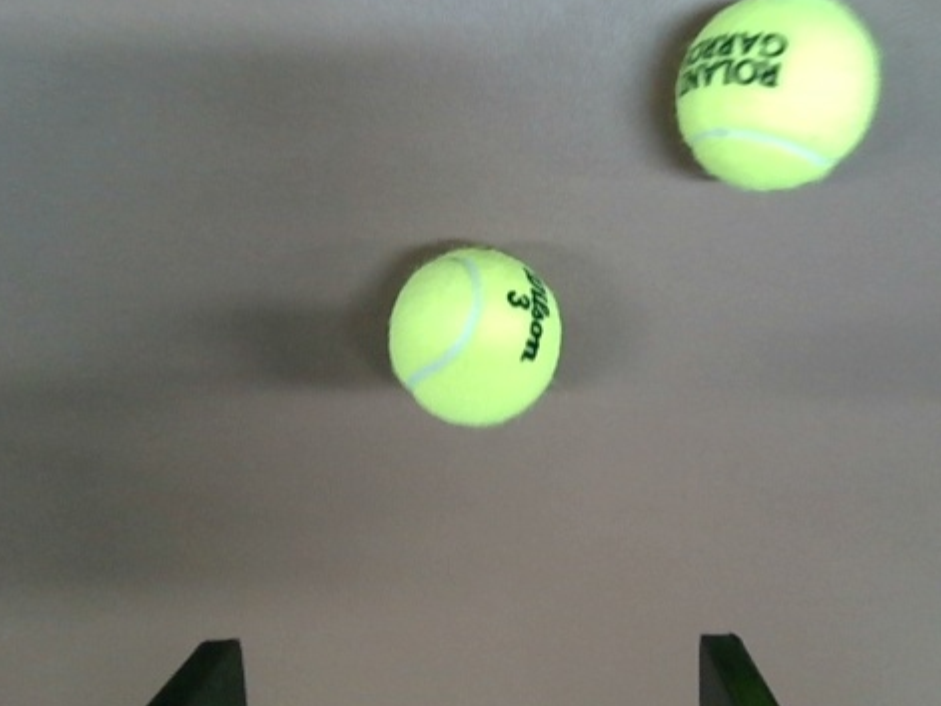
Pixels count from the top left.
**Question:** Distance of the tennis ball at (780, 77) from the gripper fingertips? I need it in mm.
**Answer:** 198 millimetres

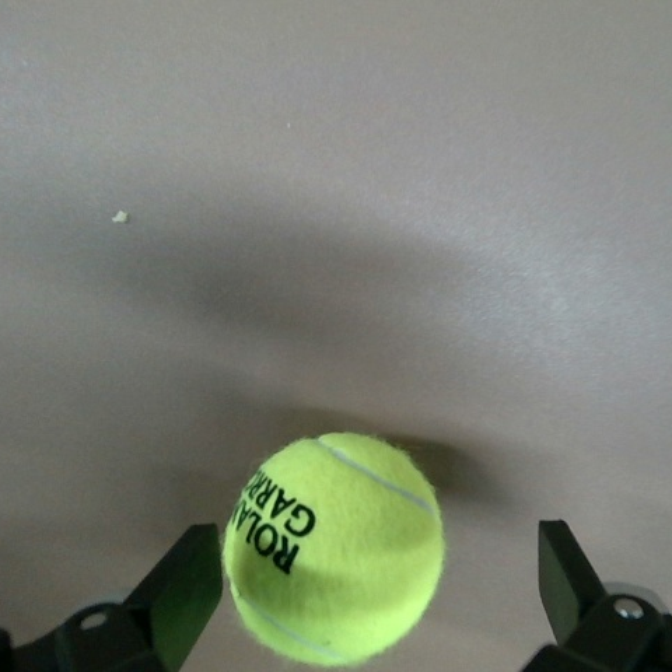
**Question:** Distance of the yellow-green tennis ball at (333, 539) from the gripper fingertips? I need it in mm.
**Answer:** 26 millimetres

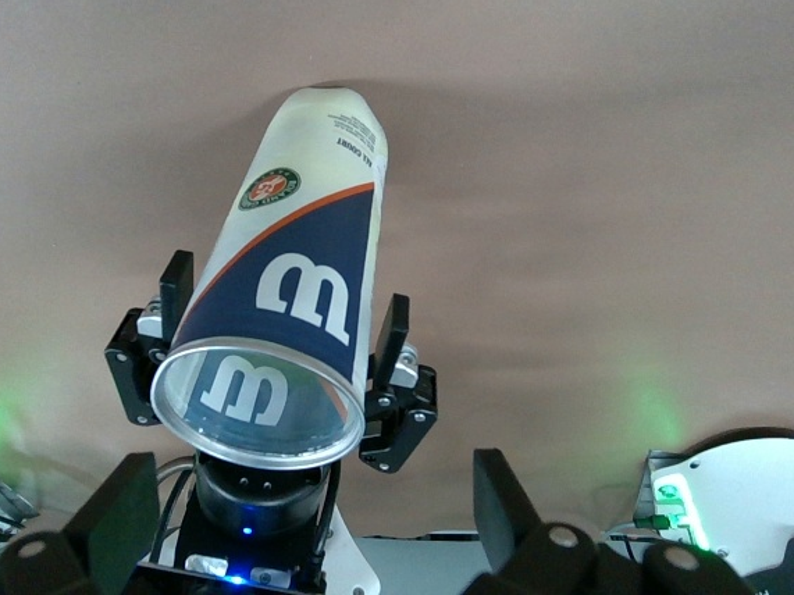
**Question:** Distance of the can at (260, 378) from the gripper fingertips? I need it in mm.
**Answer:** 50 millimetres

